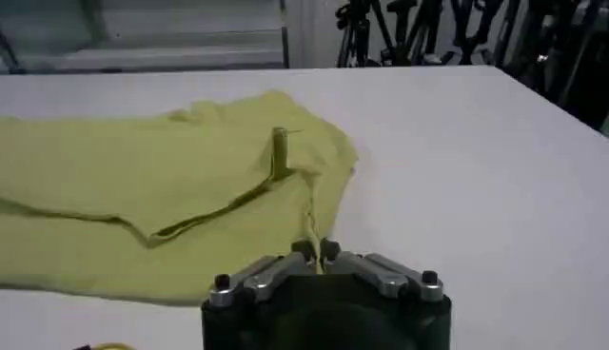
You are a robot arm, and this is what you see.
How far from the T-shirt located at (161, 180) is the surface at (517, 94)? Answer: around 52 cm
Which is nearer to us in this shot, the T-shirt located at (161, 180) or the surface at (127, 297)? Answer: the surface at (127, 297)
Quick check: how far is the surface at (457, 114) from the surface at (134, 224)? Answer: around 41 cm
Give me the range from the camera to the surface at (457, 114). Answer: around 43 cm
